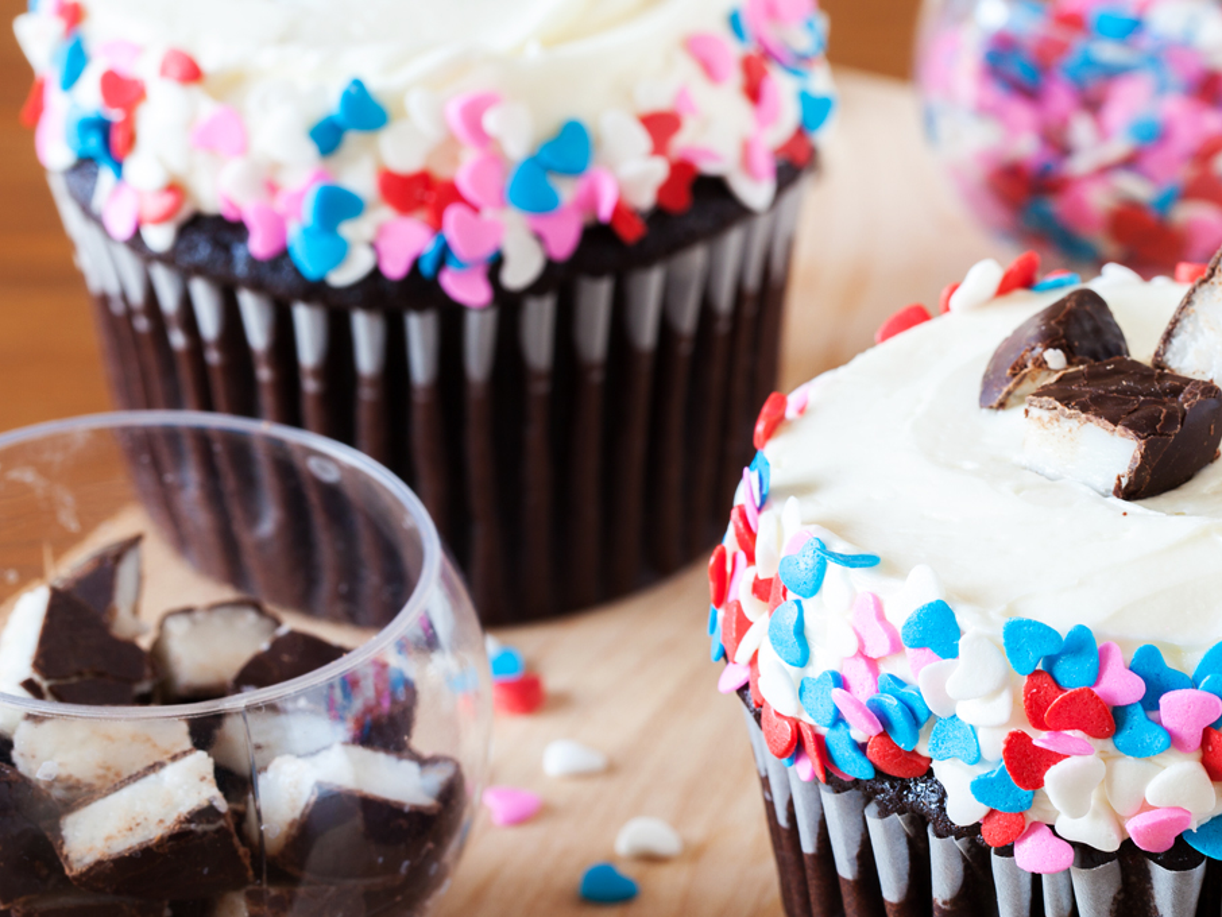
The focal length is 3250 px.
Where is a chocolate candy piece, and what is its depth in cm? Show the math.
Location: (356, 812)
Edges: (258, 821), (460, 803)
Apparent size = √((460 - 258)² + (821 - 803)²) = 203 px
True size ≈ 1.6 cm
Distance from the camera = focal length · true size / apparent size = 3250 · 1.6 / 203 = 25.6 cm
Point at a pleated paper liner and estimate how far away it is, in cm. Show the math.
Location: (467, 399)
Edges: (107, 371), (757, 410)
Apparent size = √((757 - 107)² + (410 - 371)²) = 651 px
True size ≈ 6.4 cm
Distance from the camera = focal length · true size / apparent size = 3250 · 6.4 / 651 = 32.0 cm
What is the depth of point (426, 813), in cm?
26.6
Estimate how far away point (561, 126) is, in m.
0.303
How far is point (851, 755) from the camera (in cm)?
23.9
